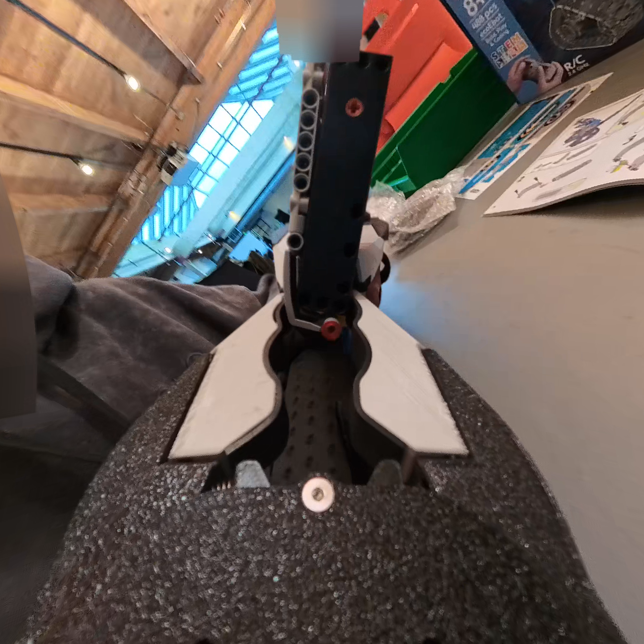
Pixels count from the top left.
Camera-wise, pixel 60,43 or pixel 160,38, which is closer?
pixel 60,43
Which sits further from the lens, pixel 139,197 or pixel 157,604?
pixel 139,197
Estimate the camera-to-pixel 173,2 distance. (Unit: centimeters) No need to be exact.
approx. 318 cm
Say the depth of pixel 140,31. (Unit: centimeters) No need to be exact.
approx. 312 cm
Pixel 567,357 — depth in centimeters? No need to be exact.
approx. 15 cm
